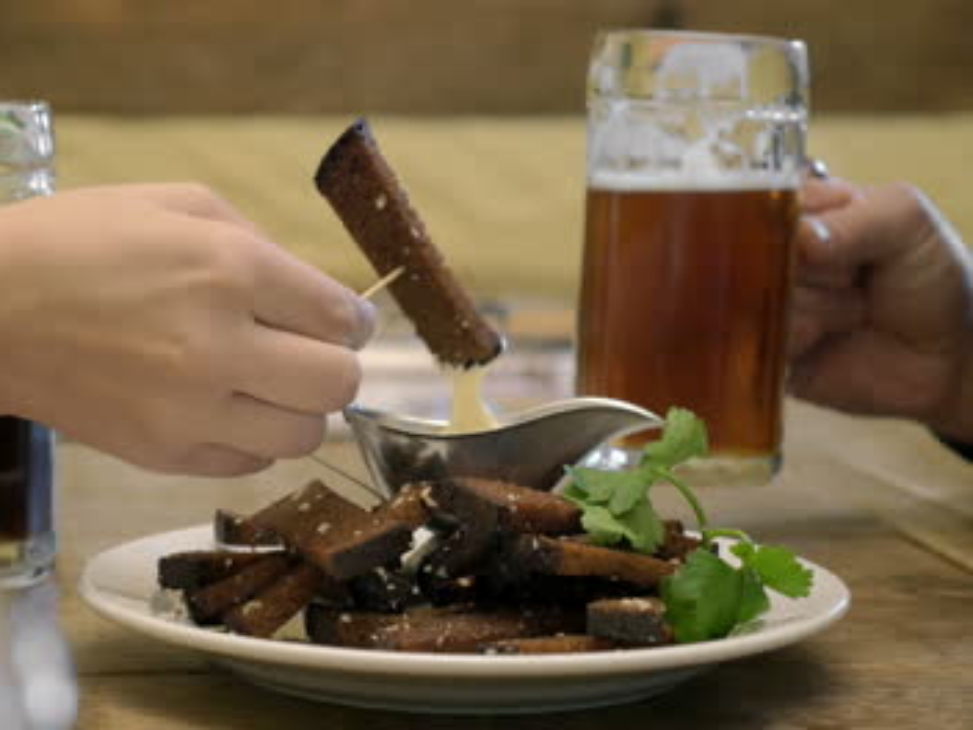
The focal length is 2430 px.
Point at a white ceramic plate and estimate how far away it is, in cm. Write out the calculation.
Location: (429, 670)
Endpoints: (81, 593), (827, 626)
Size in the image = √((827 − 81)² + (626 − 593)²) = 747 px
Actual size ≈ 23.4 cm
Depth = focal length × actual size / size in the image = 2430 × 23.4 / 747 = 76.1 cm
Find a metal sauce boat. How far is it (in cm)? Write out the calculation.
Location: (493, 449)
Endpoints: (363, 454), (662, 421)
Size in the image = √((662 − 363)² + (454 − 421)²) = 301 px
Actual size ≈ 11.4 cm
Depth = focal length × actual size / size in the image = 2430 × 11.4 / 301 = 92.0 cm
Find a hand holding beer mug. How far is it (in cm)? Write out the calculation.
Location: (695, 230)
Endpoints: (689, 37), (706, 479)
Size in the image = √((706 − 689)² + (479 − 37)²) = 442 px
Actual size ≈ 20.1 cm
Depth = focal length × actual size / size in the image = 2430 × 20.1 / 442 = 110.5 cm
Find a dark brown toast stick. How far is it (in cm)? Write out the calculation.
Location: (429, 629)
Endpoints: (308, 629), (579, 620)
Size in the image = √((579 − 308)² + (629 − 620)²) = 271 px
Actual size ≈ 8.7 cm
Depth = focal length × actual size / size in the image = 2430 × 8.7 / 271 = 78.0 cm
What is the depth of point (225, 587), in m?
0.81
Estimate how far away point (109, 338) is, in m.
0.83
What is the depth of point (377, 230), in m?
0.93
